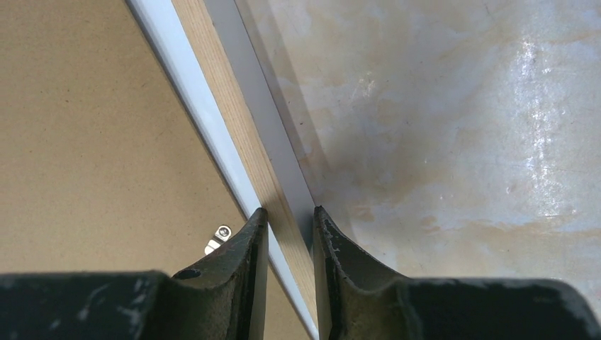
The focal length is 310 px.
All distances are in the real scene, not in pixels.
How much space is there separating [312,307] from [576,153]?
0.433 feet

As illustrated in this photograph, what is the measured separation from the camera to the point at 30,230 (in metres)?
0.24

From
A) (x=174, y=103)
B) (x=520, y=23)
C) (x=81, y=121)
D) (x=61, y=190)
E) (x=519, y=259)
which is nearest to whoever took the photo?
(x=520, y=23)

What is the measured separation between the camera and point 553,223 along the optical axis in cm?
11.2

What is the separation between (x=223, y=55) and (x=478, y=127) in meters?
0.10

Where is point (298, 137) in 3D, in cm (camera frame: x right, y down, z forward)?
(-0.1, -1.6, 14.4)

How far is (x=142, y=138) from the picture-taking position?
0.19 m

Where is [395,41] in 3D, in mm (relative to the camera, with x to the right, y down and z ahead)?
(35, -48, 112)

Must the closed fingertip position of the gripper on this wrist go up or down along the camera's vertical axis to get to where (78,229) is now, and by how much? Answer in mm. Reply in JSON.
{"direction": "down", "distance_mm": 23}

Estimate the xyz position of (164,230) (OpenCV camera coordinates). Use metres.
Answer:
(-0.092, 0.040, 0.207)

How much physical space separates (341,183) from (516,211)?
70mm

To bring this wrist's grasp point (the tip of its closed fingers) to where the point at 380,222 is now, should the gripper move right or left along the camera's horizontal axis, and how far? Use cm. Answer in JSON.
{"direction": "right", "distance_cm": 4.1}

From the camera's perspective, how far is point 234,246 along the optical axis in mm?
96

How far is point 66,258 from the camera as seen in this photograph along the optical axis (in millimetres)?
232

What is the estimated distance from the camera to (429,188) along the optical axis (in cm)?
12.7

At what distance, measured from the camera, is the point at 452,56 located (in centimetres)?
10.6

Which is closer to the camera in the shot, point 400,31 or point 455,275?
point 400,31

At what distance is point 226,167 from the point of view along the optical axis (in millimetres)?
173

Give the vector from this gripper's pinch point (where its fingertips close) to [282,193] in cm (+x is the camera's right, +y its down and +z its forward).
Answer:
(-0.4, -1.1, -1.0)

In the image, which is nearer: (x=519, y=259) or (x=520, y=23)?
(x=520, y=23)

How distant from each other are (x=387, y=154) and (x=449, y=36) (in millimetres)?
49

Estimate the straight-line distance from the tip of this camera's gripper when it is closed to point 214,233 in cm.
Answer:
6.9

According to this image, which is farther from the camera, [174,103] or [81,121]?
[81,121]

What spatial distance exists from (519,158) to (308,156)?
8.3 cm

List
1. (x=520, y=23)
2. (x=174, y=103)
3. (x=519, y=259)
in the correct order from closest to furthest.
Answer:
(x=520, y=23) < (x=519, y=259) < (x=174, y=103)

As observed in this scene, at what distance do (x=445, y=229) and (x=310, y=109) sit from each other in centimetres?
7.8

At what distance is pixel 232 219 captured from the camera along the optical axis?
0.18 m
